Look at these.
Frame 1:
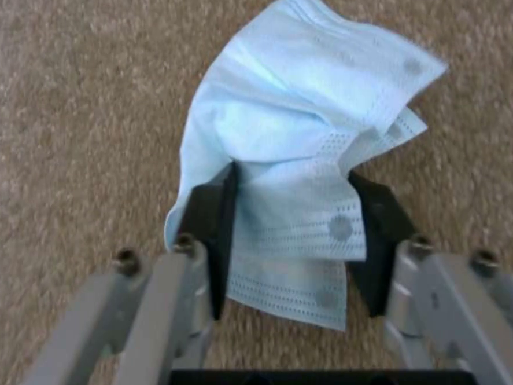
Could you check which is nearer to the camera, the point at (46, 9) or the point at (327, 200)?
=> The point at (327, 200)
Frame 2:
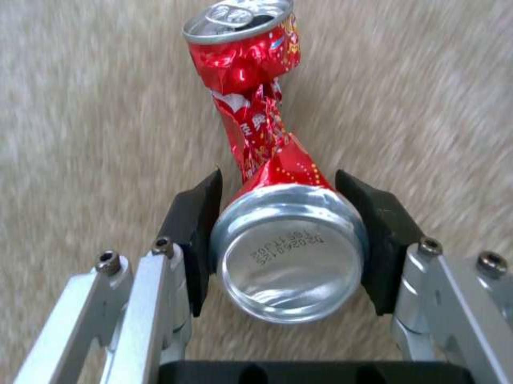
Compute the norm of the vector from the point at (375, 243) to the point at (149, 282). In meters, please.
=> Roughly 0.077 m
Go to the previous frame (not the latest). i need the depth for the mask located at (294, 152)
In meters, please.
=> Roughly 0.119 m
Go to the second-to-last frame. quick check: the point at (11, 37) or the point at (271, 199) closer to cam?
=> The point at (271, 199)
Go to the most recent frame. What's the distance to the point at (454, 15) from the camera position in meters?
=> Roughly 0.162 m
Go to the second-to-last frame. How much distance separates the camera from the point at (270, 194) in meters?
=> Roughly 0.123 m
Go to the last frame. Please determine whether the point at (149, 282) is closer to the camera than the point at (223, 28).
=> Yes
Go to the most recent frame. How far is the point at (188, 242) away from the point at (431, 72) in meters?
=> Roughly 0.158 m
